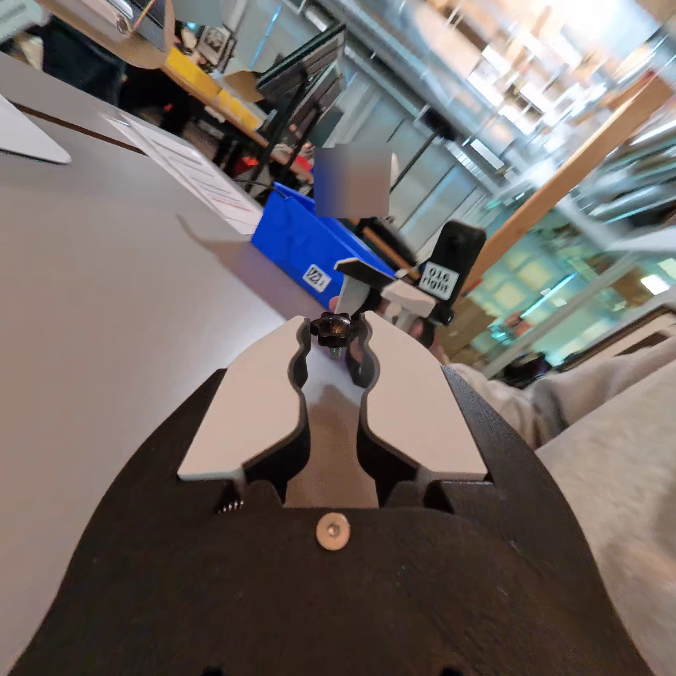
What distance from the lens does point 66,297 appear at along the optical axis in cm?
18.5

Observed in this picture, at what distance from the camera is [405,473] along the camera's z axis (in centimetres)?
6.6

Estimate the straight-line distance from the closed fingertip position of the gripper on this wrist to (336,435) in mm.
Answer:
157

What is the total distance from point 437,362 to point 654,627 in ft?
0.705

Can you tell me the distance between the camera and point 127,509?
0.057m

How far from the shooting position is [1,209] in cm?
20.2

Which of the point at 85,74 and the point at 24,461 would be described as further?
the point at 85,74

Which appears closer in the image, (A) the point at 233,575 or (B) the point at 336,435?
(A) the point at 233,575

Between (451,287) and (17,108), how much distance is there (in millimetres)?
515

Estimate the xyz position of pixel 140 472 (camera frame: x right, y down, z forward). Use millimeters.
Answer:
(-44, 30, 63)

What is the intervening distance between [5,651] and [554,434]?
0.458 meters

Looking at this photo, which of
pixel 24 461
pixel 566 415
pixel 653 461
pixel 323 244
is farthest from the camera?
pixel 323 244

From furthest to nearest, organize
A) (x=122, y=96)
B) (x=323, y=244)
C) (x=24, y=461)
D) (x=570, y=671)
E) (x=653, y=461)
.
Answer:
1. (x=122, y=96)
2. (x=323, y=244)
3. (x=653, y=461)
4. (x=24, y=461)
5. (x=570, y=671)

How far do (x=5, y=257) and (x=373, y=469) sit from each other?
0.837 ft

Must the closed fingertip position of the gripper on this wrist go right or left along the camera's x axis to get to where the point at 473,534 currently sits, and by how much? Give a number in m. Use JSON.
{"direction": "right", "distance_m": 0.025}

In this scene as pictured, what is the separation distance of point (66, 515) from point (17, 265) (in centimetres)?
16.2

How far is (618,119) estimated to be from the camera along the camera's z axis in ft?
7.088

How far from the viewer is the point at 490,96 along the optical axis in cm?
359.9

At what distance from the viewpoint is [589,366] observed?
0.359m

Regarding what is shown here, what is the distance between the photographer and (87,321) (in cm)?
18.2

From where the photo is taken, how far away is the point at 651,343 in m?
0.697

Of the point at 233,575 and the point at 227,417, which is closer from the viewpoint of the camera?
the point at 233,575

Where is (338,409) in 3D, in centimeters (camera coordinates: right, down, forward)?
(0.1, 7.5, 29.7)

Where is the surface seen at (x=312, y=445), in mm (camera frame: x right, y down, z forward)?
(-21, 89, 235)

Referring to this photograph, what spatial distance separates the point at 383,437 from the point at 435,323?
240 mm

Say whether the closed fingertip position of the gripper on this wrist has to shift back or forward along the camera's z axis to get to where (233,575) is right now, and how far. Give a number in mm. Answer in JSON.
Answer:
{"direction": "back", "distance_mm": 100}

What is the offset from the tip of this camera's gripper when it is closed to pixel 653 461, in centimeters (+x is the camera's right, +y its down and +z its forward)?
(24.5, 10.5, 7.5)
